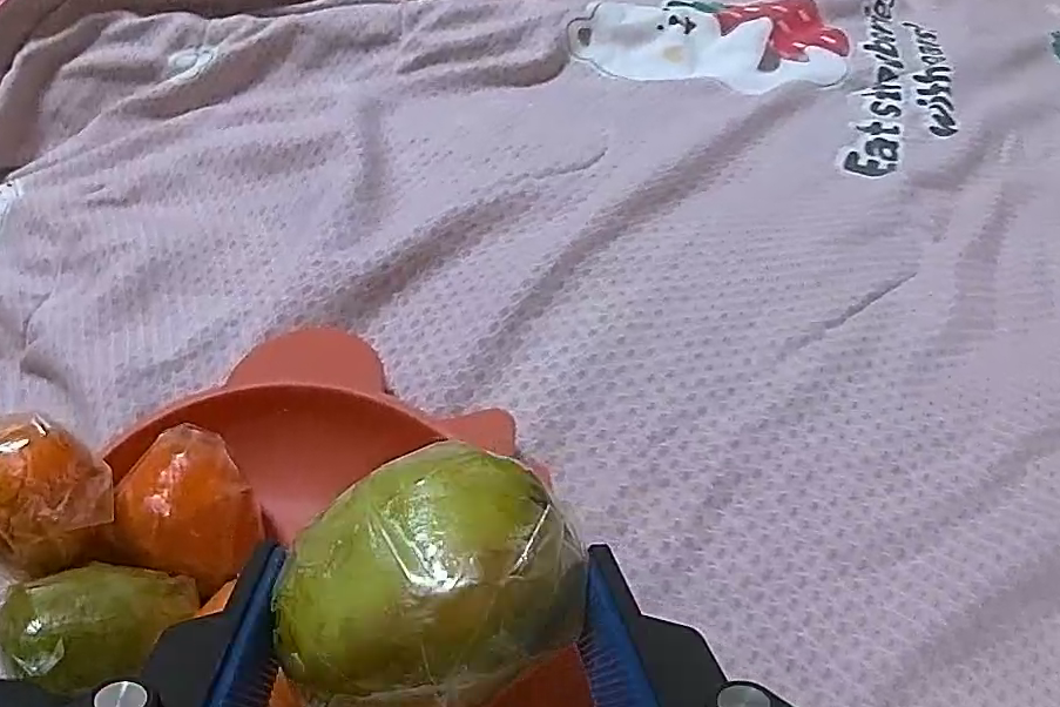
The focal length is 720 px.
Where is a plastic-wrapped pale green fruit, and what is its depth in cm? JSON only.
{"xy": [423, 593], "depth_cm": 9.2}
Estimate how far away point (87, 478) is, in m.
0.157
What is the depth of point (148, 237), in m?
0.260
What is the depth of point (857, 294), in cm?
20.1
